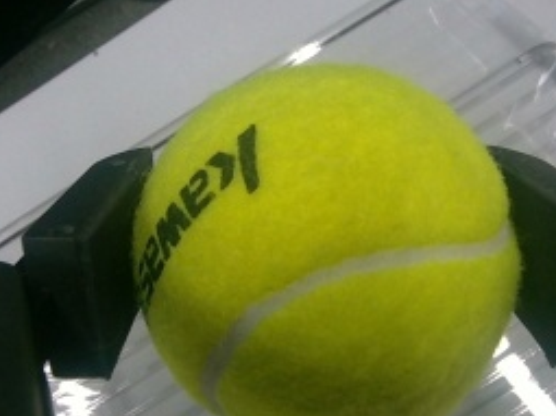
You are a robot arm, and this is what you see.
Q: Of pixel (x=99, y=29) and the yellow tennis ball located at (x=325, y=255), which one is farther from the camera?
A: pixel (x=99, y=29)
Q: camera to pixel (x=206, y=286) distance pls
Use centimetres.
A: 6.6 cm
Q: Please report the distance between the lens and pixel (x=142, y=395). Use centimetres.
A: 17.2 cm
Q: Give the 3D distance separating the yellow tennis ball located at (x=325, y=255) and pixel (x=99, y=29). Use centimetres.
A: 129.2 cm
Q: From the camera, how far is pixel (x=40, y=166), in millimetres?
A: 216 mm
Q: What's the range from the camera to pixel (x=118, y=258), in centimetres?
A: 8.2 cm
